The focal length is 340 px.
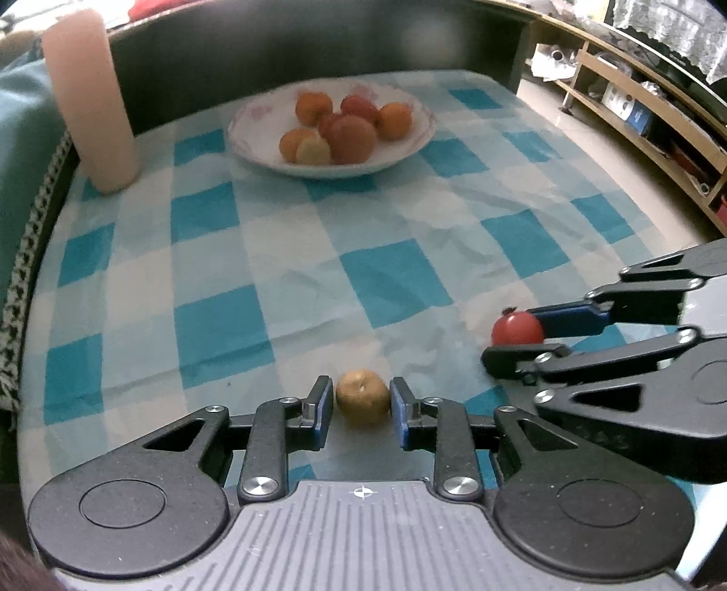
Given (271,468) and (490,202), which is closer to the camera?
(271,468)

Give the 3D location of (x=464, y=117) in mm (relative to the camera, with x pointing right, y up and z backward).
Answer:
(116, 216, -331)

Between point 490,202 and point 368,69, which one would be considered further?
point 368,69

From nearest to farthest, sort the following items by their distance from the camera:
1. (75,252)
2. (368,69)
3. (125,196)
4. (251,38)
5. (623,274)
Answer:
(623,274)
(75,252)
(125,196)
(251,38)
(368,69)

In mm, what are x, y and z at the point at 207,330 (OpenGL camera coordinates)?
(-91, -13, -184)

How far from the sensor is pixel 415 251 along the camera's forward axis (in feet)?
0.729

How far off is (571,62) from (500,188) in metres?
1.390

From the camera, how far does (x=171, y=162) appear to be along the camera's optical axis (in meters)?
0.276

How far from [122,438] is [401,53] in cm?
48.9

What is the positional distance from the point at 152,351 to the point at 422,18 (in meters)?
0.459

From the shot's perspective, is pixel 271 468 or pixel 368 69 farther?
pixel 368 69

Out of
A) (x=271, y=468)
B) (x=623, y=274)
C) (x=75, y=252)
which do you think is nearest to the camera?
(x=271, y=468)

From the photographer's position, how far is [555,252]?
0.748 ft

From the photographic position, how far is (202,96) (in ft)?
1.021

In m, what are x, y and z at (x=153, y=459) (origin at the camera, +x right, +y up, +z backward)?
(-0.049, -0.036, -0.063)

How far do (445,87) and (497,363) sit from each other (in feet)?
1.257

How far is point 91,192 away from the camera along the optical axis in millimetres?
253

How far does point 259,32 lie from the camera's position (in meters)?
0.269

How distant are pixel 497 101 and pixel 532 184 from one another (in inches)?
7.22

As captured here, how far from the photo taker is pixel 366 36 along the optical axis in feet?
1.039

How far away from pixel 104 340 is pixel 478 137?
376mm

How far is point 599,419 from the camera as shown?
77 mm

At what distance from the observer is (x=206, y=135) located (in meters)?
0.302
